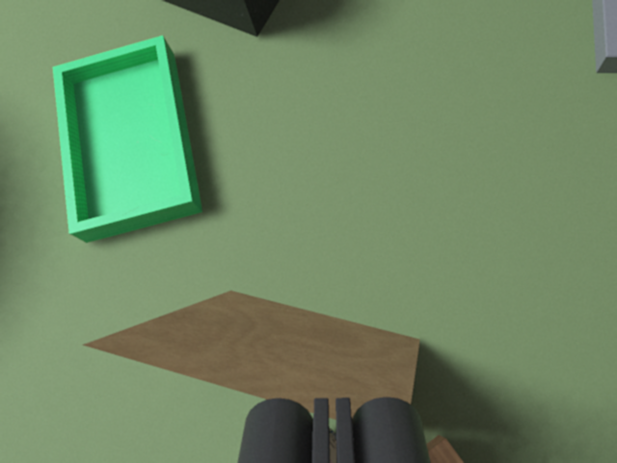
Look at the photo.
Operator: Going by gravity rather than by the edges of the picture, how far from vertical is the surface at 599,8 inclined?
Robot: 1 deg.
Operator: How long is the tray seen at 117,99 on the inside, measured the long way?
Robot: 6.8 centimetres.
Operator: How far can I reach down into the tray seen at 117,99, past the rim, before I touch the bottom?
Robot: 0.9 centimetres.
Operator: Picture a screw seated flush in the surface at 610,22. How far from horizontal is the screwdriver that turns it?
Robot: 89 deg.
